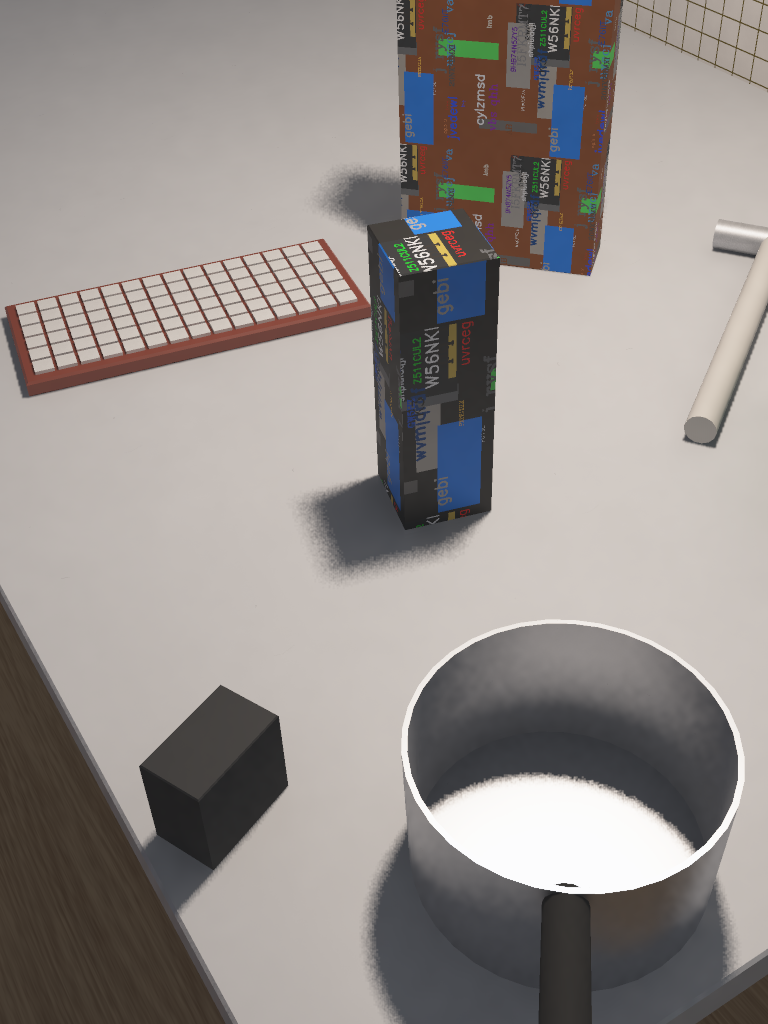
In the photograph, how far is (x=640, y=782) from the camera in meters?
0.710

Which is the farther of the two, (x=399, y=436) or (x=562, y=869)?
(x=399, y=436)

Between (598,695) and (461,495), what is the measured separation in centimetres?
21.4

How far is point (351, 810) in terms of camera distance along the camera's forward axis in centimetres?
70.7

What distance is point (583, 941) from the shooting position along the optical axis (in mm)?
538

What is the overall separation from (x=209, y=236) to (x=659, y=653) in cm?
72.2

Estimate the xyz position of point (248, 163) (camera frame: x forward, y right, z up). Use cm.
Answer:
(133.0, -14.6, 37.4)

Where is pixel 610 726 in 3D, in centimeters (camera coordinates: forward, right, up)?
(72.4, 13.2, -12.5)

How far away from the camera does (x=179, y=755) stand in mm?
660

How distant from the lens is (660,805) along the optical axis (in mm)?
698

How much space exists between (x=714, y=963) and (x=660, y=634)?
22.8 cm

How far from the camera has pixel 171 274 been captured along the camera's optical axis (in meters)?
1.128

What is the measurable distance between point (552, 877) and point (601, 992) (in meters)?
0.066

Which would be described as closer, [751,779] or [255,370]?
[751,779]

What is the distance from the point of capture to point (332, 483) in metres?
0.925

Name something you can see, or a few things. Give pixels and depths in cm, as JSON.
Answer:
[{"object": "pot", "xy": [568, 802], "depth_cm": 70.2}]

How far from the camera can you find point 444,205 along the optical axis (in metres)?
1.131

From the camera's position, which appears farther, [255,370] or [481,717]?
[255,370]
